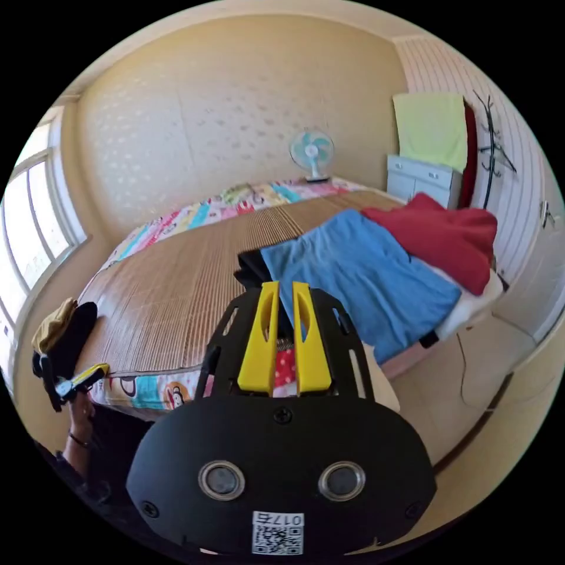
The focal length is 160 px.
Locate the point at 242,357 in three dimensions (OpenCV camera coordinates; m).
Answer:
(-0.019, 0.031, 0.068)

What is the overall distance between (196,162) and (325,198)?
113.3 cm

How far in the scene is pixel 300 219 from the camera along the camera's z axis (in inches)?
25.12

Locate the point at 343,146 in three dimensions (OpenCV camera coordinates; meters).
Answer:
(0.543, -1.305, 1.129)

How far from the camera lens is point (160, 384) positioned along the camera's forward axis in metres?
0.229

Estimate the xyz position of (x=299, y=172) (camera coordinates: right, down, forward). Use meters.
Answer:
(0.133, -1.047, 1.277)

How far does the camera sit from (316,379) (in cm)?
6.0

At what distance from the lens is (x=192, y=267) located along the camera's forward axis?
49.3 cm

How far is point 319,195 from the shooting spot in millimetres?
865

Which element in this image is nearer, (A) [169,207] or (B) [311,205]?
(B) [311,205]

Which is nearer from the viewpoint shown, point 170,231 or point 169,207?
point 170,231

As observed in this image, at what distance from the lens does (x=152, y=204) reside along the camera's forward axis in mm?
1124

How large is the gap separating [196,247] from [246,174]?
1015 millimetres

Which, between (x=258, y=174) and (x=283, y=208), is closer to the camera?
(x=283, y=208)

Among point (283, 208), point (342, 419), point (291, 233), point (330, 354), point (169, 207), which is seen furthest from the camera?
point (169, 207)

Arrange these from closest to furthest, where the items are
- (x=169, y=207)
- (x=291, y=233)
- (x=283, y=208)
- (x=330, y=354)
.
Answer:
(x=330, y=354) < (x=291, y=233) < (x=283, y=208) < (x=169, y=207)

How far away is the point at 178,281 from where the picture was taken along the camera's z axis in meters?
0.448

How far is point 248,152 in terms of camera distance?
1.088m

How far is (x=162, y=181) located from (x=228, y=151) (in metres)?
0.643

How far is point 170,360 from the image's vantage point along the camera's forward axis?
0.262m

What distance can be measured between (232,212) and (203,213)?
0.271 m

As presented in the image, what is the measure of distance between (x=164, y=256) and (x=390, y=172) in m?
1.999

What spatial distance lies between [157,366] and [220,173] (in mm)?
1475
